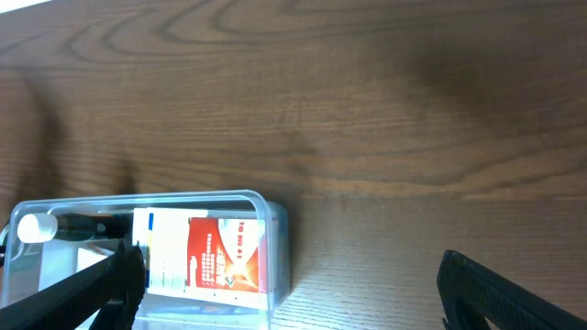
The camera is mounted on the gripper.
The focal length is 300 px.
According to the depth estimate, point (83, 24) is 494 millimetres from the camera.
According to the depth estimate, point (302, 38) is 367 millimetres from the camera.
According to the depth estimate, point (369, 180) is 320 millimetres from the camera.
